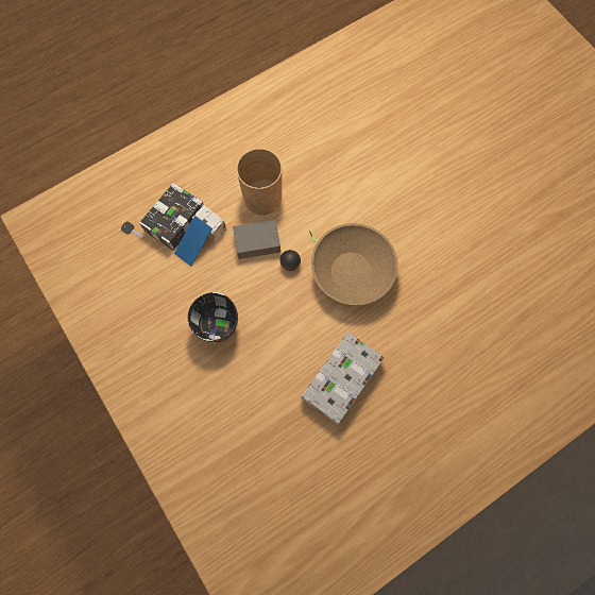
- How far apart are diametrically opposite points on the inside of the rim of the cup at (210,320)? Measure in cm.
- 9 centimeters
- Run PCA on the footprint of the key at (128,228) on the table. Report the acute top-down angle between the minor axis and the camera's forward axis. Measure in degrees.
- 34 deg
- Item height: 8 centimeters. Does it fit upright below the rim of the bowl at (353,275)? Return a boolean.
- false
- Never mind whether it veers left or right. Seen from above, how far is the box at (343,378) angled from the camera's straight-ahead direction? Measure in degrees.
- 35 deg
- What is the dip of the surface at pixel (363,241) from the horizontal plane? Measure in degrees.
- 50 deg
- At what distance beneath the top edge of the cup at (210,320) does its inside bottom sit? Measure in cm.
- 7 centimeters
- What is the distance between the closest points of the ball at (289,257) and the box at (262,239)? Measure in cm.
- 1 centimeter
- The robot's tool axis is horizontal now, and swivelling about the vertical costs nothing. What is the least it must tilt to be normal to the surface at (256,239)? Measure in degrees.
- 90 deg
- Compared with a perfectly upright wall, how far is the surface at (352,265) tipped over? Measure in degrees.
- 90 deg
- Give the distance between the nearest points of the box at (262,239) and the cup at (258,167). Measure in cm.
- 3 centimeters
